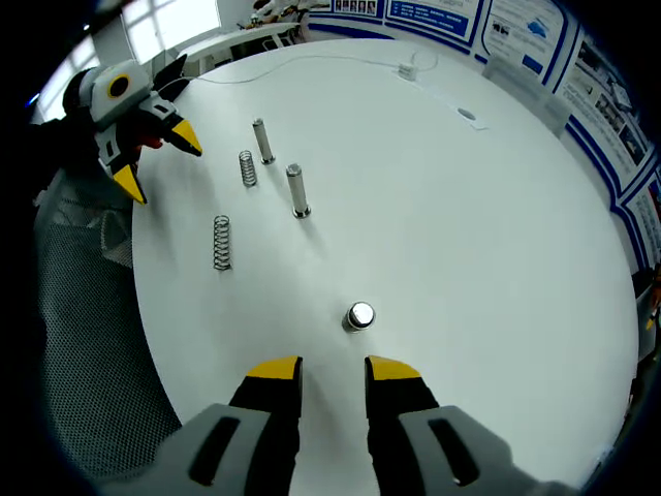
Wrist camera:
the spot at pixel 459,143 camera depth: 0.259 metres
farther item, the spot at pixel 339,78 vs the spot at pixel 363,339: the spot at pixel 339,78
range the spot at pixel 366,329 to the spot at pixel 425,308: 0.053 metres
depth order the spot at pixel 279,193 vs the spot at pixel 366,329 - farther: the spot at pixel 279,193
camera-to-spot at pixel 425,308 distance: 0.168 metres
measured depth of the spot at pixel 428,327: 0.162 metres
